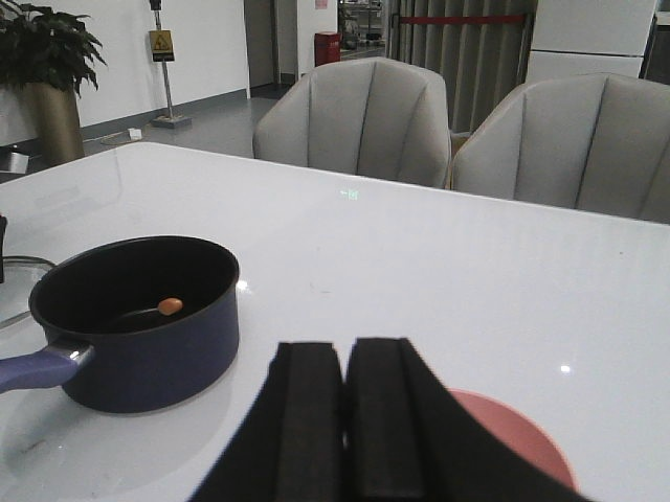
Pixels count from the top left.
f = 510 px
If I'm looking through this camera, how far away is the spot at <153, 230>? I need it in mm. 753 mm.
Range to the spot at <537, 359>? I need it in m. 0.492 m.
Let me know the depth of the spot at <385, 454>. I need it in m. 0.079 m.
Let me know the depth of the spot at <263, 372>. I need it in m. 0.464 m.
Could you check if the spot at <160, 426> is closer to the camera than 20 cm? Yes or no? No.
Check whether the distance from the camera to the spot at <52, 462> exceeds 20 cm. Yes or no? Yes.
